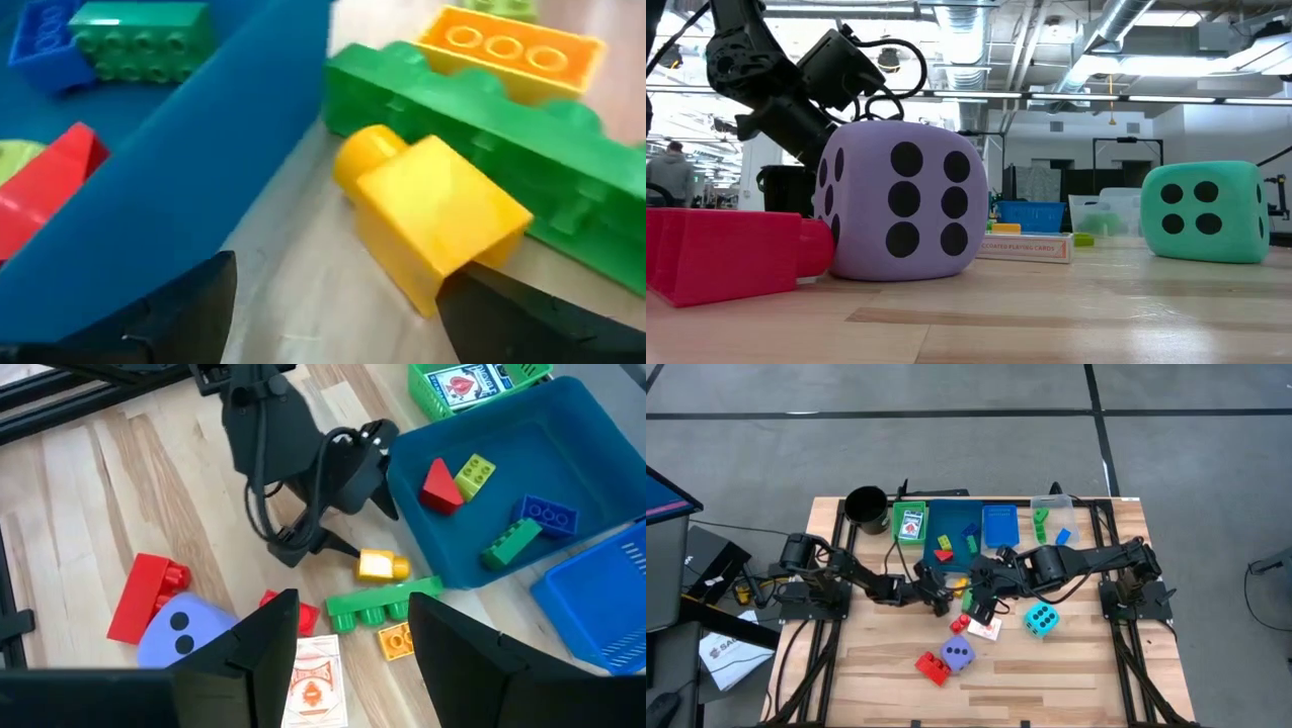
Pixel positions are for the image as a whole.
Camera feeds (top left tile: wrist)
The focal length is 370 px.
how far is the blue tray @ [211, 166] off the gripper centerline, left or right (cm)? That's 4 centimeters left.
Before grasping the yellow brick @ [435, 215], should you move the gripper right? Yes.
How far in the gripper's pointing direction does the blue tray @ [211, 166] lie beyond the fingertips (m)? Approximately 0.01 meters.
